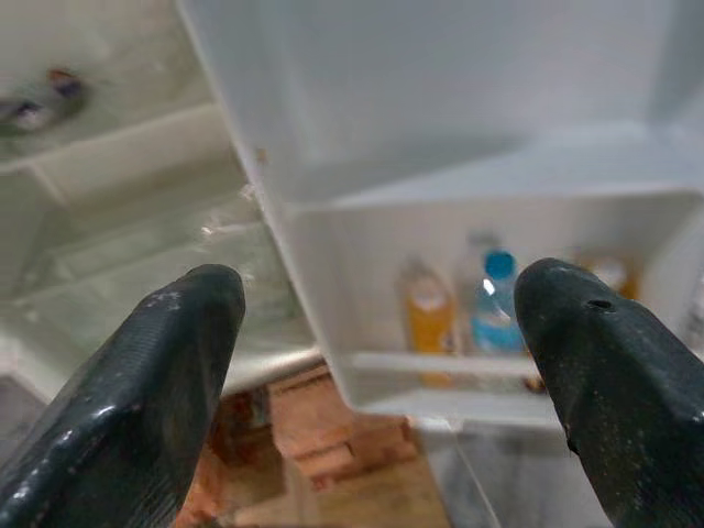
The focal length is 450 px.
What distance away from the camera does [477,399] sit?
569 millimetres

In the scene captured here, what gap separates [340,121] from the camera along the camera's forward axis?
0.38m

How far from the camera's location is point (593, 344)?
7.2 cm

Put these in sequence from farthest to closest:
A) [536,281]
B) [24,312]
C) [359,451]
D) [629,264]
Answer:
[359,451], [24,312], [629,264], [536,281]

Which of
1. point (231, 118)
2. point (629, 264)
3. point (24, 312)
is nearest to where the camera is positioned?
point (231, 118)

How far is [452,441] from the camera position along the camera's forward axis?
0.83 meters

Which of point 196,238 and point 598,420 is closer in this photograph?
point 598,420

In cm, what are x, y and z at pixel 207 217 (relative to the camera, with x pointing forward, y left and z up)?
(65.1, 21.4, 7.0)

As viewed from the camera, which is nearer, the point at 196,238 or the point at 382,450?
the point at 196,238

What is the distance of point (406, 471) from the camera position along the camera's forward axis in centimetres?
80.6

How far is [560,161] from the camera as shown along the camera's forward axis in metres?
0.33

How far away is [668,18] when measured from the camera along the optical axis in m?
0.28

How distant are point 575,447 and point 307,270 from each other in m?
0.40

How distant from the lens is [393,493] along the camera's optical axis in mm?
789

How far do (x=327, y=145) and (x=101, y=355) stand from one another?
34.8cm

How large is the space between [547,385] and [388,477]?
2.631ft

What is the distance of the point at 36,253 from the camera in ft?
2.42

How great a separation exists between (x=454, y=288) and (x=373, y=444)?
0.43 m

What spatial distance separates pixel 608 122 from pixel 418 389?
1.260 ft

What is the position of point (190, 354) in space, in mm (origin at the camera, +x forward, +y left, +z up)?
(71, 26, -14)

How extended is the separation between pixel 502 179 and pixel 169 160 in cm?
69.9

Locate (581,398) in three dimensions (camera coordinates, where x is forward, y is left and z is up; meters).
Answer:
(0.076, -0.039, -0.023)

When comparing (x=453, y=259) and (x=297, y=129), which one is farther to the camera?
(x=453, y=259)
